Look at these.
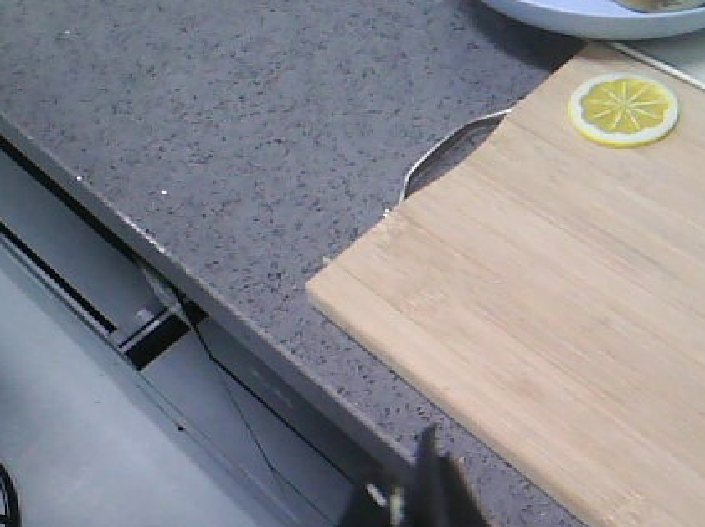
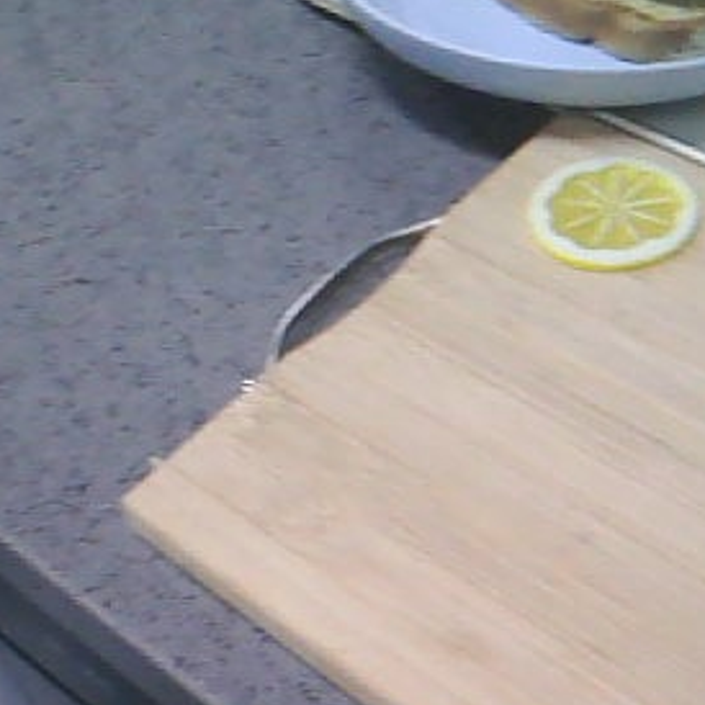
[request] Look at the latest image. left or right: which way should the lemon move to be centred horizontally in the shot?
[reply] left
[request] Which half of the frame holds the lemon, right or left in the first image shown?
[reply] right
